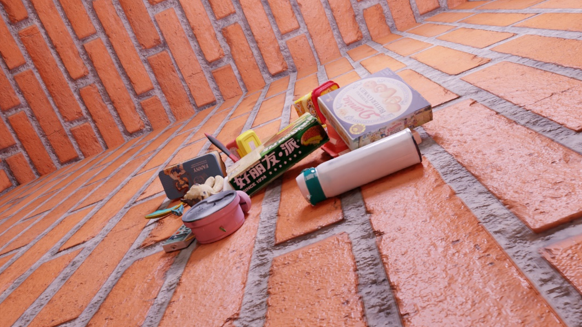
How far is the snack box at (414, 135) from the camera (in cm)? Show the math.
Edge pixels: (338, 152), (421, 139)
True size across the line of sight ≈ 17.2 cm
Size in the image = sqrt((421 - 338)^2 + (152 - 139)^2) = 84 px
Focal length ≈ 500 px
Distance from the camera = focal length * true size / size in the image = 500 * 17.2 / 84 = 102.4 cm
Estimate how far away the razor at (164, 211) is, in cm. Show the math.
Edge pixels: (145, 218), (186, 199)
True size across the line of sight ≈ 11.1 cm
Size in the image = sqrt((186 - 145)^2 + (218 - 199)^2) = 45 px
Distance from the camera = focal length * true size / size in the image = 500 * 11.1 / 45 = 123.3 cm
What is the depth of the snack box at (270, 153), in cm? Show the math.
Edge pixels: (232, 188), (321, 125)
True size across the line of sight ≈ 25.1 cm
Size in the image = sqrt((321 - 232)^2 + (188 - 125)^2) = 109 px
Distance from the camera = focal length * true size / size in the image = 500 * 25.1 / 109 = 115.1 cm
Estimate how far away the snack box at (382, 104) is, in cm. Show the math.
Edge pixels: (332, 127), (418, 92)
True size across the line of sight ≈ 19.5 cm
Size in the image = sqrt((418 - 332)^2 + (127 - 92)^2) = 93 px
Distance from the camera = focal length * true size / size in the image = 500 * 19.5 / 93 = 104.8 cm
